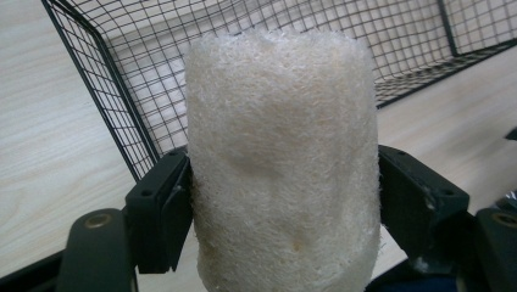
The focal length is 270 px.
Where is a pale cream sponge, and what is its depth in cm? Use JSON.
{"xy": [282, 122], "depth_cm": 6.7}
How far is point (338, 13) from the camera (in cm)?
27.9
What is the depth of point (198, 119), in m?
0.075
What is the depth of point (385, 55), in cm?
29.5
